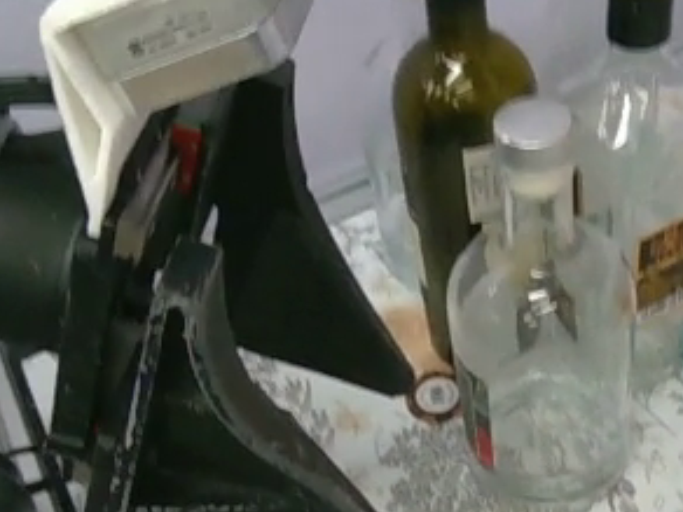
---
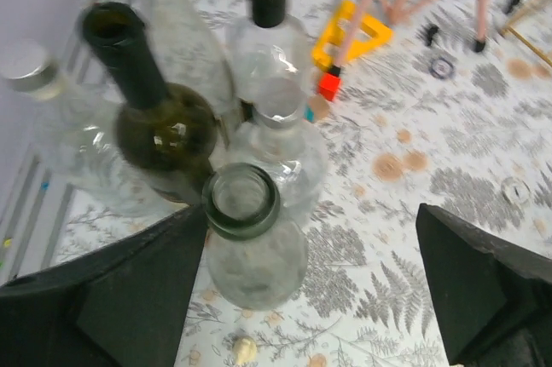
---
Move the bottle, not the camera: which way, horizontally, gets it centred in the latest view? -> right
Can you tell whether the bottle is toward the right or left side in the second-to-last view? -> right
